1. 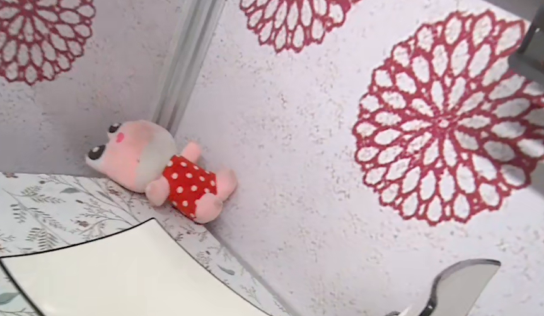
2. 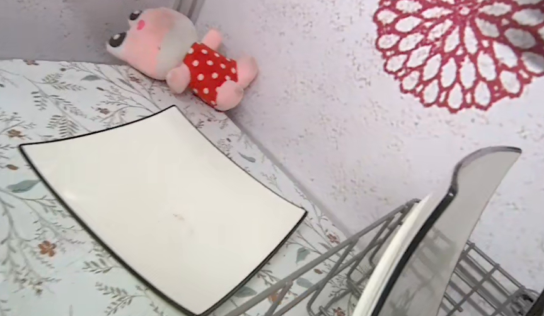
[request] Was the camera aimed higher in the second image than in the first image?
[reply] no
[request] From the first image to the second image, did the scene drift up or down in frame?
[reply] up
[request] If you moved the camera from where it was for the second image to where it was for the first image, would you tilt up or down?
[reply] up
